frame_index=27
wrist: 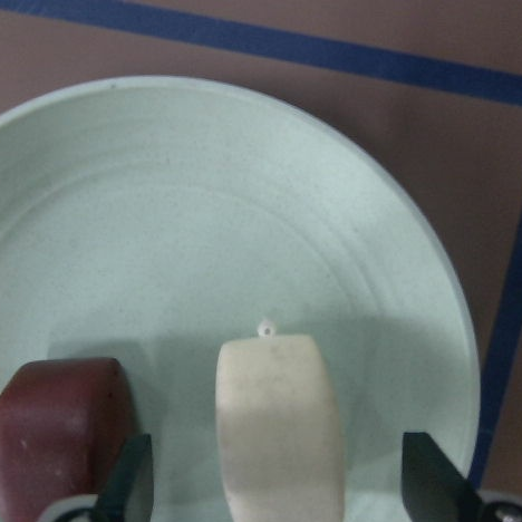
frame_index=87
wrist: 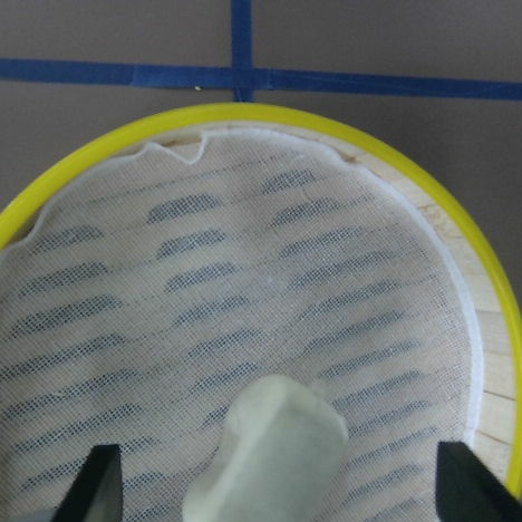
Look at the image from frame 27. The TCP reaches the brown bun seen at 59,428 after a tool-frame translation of 6 cm to the left, 1 cm up and 1 cm back.
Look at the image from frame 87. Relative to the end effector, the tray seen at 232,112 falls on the left.
